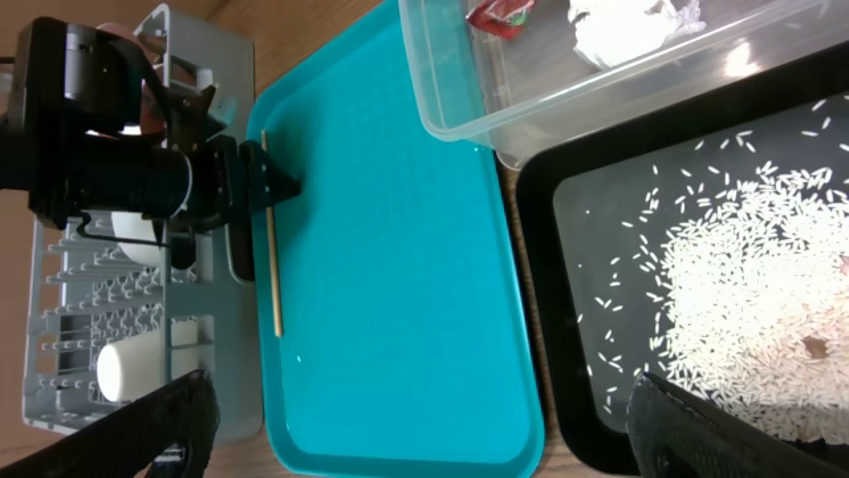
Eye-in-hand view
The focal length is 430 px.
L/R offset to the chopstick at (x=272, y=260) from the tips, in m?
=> Left 0.167 m.
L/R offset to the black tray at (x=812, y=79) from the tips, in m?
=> Right 0.185 m.
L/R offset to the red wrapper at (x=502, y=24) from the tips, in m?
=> Right 0.056 m.
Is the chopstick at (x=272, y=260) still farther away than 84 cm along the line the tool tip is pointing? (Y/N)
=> N.
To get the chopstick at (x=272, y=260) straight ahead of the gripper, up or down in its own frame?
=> Down.
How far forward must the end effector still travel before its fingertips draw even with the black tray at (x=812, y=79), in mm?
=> 146 mm.
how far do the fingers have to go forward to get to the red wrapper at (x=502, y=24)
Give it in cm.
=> 26.9 cm.
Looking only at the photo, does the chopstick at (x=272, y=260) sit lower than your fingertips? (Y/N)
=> N.
